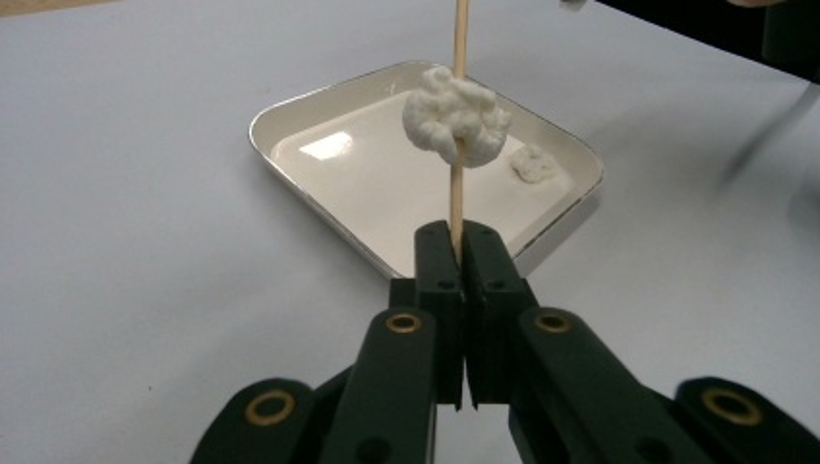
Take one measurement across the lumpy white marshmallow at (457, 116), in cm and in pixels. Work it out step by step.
Actual size ≈ 1.9 cm
Opposite edges: (439, 152), (475, 83)
Apparent size = √((475 - 439)² + (152 - 83)²) = 78 px
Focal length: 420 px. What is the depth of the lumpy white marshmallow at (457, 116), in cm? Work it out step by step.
Depth = focal length × actual size / apparent size = 420 × 1.9 / 78 = 10.2 cm
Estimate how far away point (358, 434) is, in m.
0.049
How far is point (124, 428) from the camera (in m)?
0.127
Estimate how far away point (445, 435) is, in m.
0.137
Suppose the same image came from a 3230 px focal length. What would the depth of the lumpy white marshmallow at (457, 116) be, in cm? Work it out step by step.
Depth = focal length × actual size / apparent size = 3230 × 1.9 / 78 = 78.7 cm
